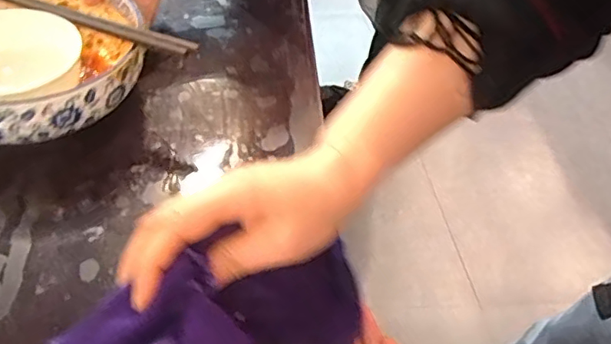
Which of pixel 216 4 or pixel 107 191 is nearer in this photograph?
pixel 107 191

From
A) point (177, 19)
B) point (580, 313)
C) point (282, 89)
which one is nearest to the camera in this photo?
point (282, 89)

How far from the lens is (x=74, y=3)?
49.3 cm

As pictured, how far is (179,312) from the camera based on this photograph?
27.1cm

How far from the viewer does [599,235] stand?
1.528 metres

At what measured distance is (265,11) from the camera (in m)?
0.590

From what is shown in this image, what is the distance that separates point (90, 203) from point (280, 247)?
0.172 metres

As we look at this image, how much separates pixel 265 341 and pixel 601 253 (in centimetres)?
137.9

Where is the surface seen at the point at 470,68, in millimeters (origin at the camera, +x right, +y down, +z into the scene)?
(98, -63, 343)

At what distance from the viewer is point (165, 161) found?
43.0 centimetres

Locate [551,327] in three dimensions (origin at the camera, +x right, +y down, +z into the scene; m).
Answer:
(0.289, 0.184, 0.711)

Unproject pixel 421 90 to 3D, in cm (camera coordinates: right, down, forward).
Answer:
(6.9, -5.0, 34.1)

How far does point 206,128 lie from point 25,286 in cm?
19.1

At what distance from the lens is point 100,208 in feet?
1.284

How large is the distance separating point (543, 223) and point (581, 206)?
5.52 inches

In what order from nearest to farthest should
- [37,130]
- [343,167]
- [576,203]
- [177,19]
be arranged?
[343,167] < [37,130] < [177,19] < [576,203]

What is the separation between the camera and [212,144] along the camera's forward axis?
447mm

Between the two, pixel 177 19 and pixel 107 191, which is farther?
pixel 177 19

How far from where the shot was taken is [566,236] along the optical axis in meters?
1.498

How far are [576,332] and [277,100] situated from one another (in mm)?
442

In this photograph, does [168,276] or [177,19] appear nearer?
[168,276]

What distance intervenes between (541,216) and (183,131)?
1.286 meters

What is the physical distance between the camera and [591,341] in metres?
0.653
